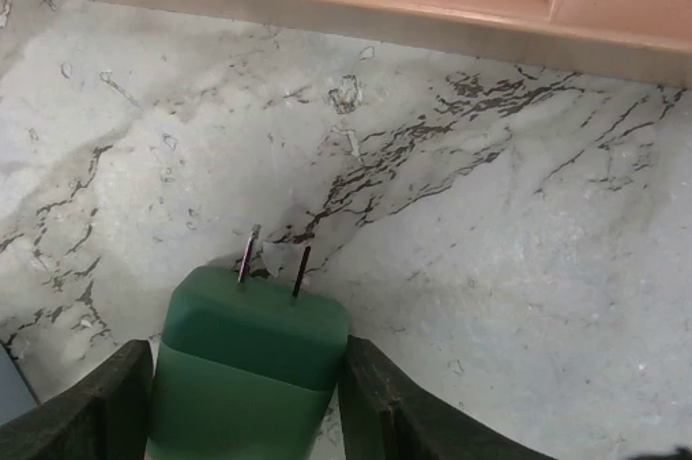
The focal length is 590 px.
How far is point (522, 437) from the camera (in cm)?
15.6
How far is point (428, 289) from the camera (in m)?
0.15
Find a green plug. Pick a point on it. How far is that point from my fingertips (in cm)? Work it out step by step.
Where the fingertips would meet: at (248, 351), depth: about 14.9 cm
Green plug: at (252, 346), depth: about 12.9 cm
Ahead = object depth - fingertip depth = 12.9 - 14.9 = -2.0 cm
Right of the fingertips: about 0.2 cm
Down from the fingertips: about -0.4 cm
Straight-line distance = sqrt(ahead^2 + right^2 + down^2) = sqrt((-2.0)^2 + 0.2^2 + (-0.4)^2) = 2.0 cm
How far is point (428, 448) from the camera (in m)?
0.08
